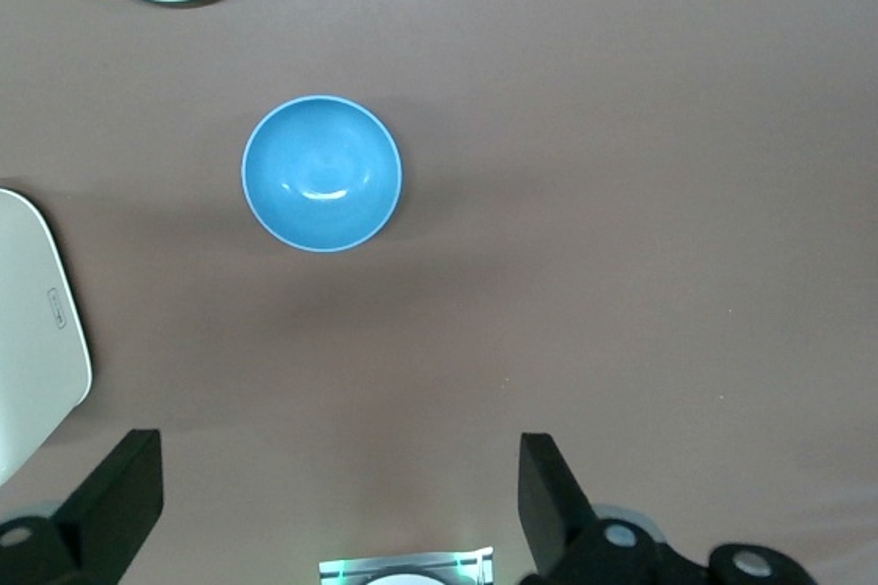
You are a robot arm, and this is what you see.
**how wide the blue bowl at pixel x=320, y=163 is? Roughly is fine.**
0.13 m

